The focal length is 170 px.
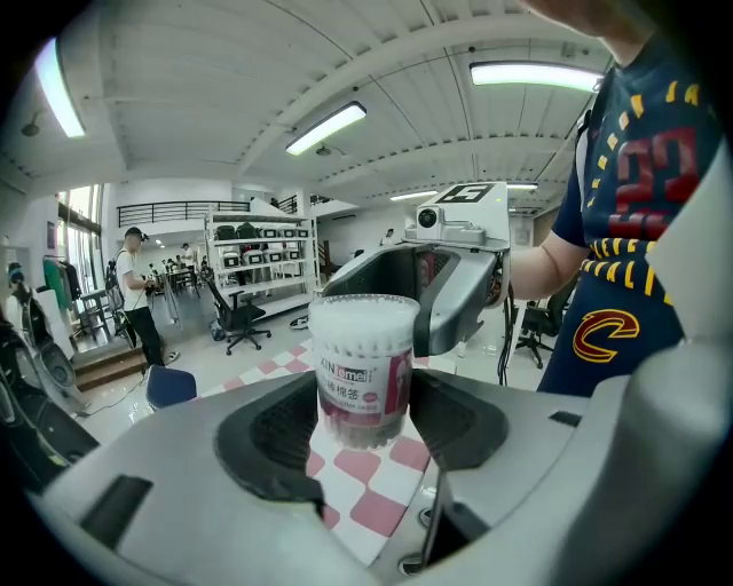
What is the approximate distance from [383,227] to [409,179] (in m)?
2.36

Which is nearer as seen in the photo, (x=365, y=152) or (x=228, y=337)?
(x=228, y=337)

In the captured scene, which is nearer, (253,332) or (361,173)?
(253,332)

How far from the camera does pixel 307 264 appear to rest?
12.884 feet

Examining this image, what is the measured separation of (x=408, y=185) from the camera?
427.7 centimetres

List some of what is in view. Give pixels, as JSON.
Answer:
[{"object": "cotton swab container", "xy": [364, 370]}]

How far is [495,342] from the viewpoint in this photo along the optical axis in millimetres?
2004

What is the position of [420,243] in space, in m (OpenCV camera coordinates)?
(0.055, -0.045, 0.160)

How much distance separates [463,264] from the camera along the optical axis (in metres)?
0.10

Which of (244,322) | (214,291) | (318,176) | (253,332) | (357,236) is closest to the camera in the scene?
(214,291)

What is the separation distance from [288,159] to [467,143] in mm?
3071

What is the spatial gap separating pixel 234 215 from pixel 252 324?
1.84m

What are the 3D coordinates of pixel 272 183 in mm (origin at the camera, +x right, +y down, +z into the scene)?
(-1885, -2176, 2995)

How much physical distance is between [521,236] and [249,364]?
7.64 meters

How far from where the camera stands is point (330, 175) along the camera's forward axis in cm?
354.2

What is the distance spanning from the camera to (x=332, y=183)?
3.68 meters

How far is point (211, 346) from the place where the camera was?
1958 mm

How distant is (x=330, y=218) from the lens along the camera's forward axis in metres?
6.36
